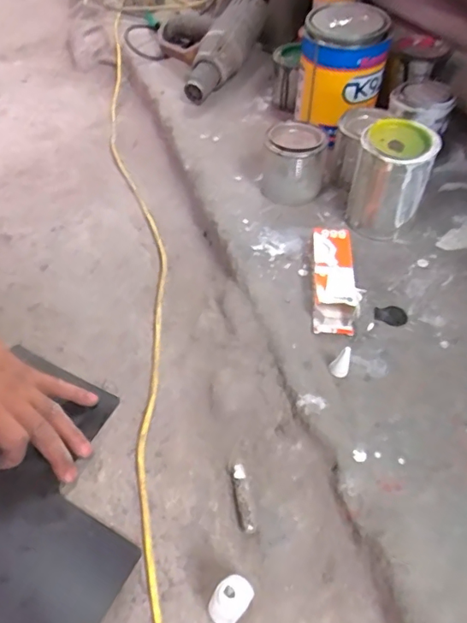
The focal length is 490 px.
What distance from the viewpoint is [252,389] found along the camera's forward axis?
46.0 cm

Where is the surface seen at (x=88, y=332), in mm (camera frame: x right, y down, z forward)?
(-162, 23, 531)

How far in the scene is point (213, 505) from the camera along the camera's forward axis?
0.412 metres

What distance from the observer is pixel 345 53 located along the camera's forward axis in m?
0.553

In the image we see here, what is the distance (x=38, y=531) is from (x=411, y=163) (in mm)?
461

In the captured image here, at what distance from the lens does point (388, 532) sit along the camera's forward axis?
0.359m

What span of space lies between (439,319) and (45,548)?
40.0 cm

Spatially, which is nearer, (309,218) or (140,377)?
(140,377)

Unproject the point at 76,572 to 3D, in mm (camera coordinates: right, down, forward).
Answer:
(-119, 198, 361)

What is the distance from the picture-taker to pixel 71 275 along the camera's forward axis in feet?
1.896

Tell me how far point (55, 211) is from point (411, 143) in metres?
0.449

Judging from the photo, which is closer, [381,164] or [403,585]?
[403,585]

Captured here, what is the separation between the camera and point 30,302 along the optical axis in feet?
1.807

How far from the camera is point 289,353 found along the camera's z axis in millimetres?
462

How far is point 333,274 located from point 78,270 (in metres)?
0.302

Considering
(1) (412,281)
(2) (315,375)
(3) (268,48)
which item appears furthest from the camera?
(3) (268,48)

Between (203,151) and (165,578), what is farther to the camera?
(203,151)

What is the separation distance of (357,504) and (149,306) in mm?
292

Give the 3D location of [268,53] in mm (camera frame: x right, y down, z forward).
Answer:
(57, -430, 815)

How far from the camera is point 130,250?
1.988 feet

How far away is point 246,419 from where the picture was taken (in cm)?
44.9

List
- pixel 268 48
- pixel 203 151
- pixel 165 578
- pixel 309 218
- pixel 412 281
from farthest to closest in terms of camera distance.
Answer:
pixel 268 48, pixel 203 151, pixel 309 218, pixel 412 281, pixel 165 578

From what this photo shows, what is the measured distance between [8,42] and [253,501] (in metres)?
1.095
